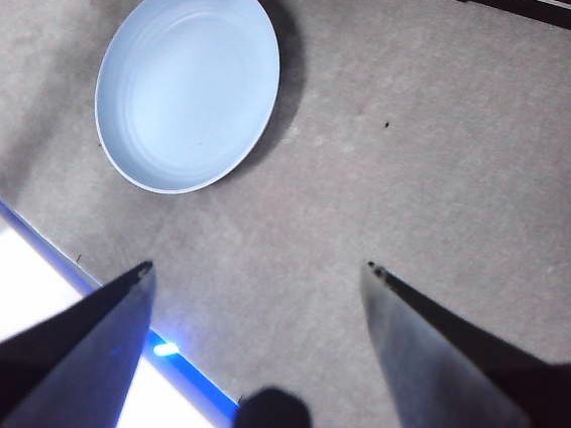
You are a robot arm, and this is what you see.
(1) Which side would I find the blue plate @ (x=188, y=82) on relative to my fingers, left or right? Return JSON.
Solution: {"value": "left"}
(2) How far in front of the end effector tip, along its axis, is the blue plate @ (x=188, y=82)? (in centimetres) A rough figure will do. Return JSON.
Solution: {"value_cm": 33}
